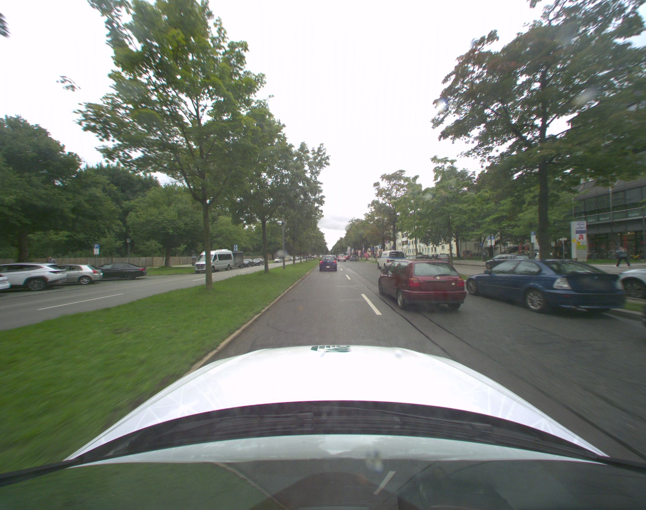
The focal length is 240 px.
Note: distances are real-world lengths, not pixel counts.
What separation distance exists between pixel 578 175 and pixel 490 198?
2.96m

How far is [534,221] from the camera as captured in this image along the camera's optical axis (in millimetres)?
25184

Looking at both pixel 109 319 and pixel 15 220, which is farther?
pixel 15 220

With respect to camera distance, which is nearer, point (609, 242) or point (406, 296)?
point (406, 296)

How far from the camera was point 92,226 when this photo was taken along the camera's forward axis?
63.7 feet

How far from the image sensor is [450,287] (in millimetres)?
5613

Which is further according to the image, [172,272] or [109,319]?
[172,272]

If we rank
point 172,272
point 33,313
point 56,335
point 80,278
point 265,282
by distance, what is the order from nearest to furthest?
point 56,335, point 33,313, point 265,282, point 80,278, point 172,272

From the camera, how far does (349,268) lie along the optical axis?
28.3 metres

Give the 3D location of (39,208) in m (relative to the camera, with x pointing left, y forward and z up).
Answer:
(20.13, 16.90, 3.15)

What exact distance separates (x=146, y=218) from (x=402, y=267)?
3250 cm

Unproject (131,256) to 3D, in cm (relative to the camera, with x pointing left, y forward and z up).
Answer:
(3391, 4185, -56)

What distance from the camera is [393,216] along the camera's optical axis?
28068 mm

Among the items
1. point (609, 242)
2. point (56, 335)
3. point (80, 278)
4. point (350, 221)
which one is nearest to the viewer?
point (56, 335)

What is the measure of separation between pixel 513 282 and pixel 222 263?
3006cm

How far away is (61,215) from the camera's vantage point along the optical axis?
16.6m

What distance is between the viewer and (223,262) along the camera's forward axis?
1206 inches

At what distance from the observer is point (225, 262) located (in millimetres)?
31287

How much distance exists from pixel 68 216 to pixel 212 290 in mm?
16534

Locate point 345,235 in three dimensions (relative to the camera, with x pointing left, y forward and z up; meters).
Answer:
(-5.60, 75.10, 5.49)

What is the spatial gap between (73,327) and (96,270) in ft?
58.5

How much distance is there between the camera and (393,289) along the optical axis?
7.39 meters

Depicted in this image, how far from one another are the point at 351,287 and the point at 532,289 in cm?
649
